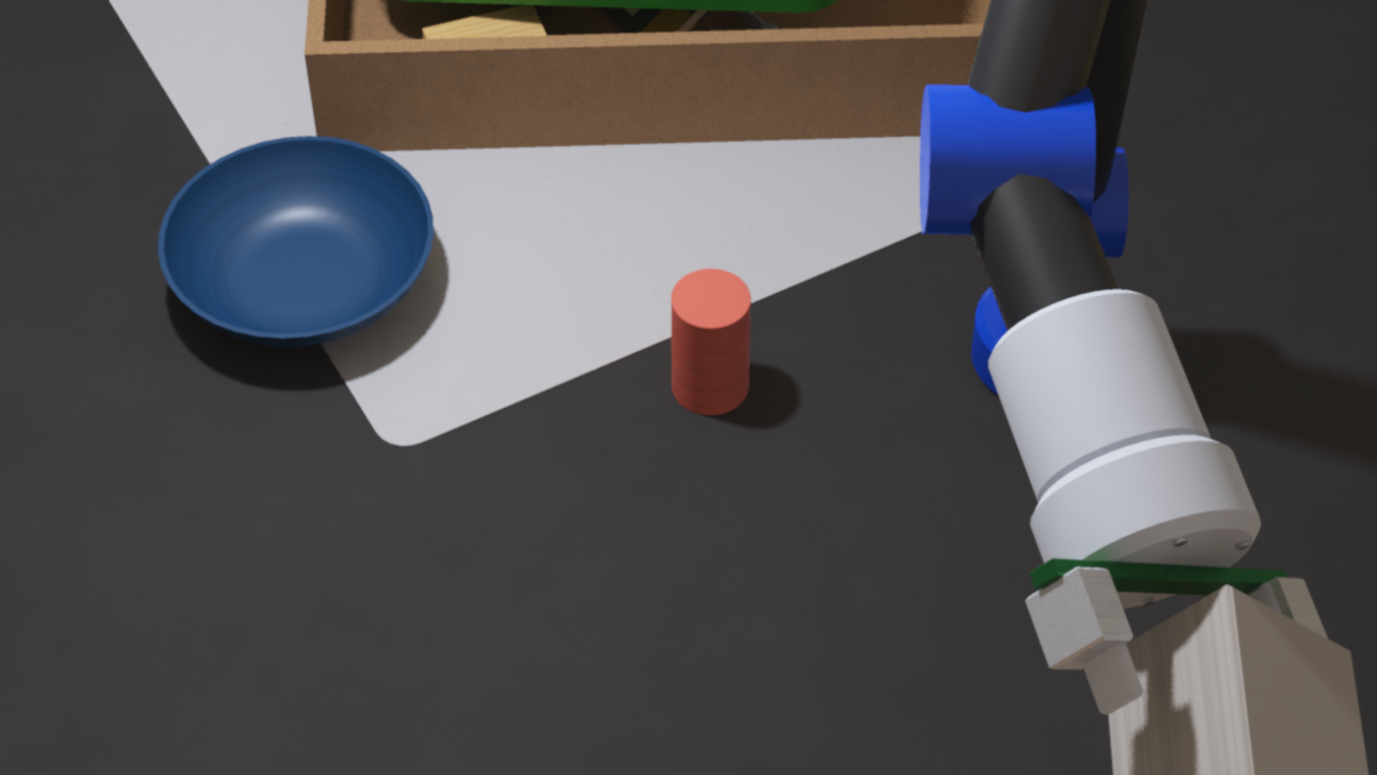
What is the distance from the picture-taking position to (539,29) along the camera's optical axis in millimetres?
1538

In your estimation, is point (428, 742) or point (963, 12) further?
point (963, 12)

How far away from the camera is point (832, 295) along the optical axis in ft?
4.779

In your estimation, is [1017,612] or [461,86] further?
[461,86]

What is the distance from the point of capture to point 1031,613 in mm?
877

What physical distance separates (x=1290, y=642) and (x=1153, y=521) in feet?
0.198

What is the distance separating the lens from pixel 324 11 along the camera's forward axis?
148.6 centimetres

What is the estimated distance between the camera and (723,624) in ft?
4.338

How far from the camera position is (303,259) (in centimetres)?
146.7

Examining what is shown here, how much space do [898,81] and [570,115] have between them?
0.591ft

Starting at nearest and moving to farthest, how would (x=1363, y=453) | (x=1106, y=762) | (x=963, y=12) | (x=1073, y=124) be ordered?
(x=1073, y=124), (x=1106, y=762), (x=1363, y=453), (x=963, y=12)

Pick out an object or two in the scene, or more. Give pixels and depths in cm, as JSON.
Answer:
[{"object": "bowl", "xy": [296, 240], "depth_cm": 147.5}]

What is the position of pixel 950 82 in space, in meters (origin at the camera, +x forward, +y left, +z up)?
(1.499, -0.143, 0.167)

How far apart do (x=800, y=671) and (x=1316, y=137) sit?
18.23 inches

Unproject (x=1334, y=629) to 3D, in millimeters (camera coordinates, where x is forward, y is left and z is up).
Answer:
(1319, -310, -116)

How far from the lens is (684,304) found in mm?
1362

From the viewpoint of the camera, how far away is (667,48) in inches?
57.93

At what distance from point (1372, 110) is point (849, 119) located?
297mm
